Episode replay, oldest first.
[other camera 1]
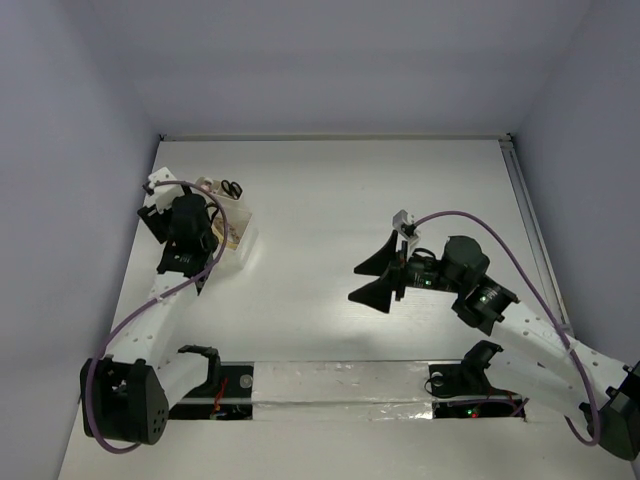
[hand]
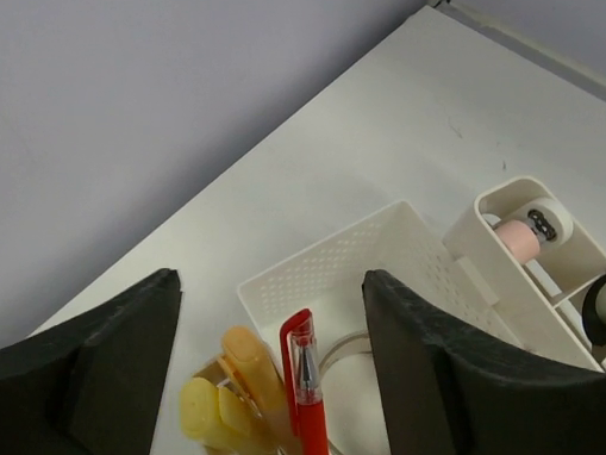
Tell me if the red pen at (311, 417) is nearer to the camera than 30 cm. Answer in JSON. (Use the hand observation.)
{"estimate": true}
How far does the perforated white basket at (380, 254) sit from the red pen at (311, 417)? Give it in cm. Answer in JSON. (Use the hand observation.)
{"estimate_cm": 18.2}
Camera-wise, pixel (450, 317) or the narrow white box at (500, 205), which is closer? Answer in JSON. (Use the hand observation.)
{"estimate": "pixel (450, 317)"}
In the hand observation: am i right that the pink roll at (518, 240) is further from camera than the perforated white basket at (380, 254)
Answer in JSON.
{"estimate": false}
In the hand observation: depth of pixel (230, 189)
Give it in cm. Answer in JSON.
{"estimate_cm": 41.1}
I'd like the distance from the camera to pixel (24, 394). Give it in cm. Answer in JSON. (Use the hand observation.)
{"estimate_cm": 6.4}
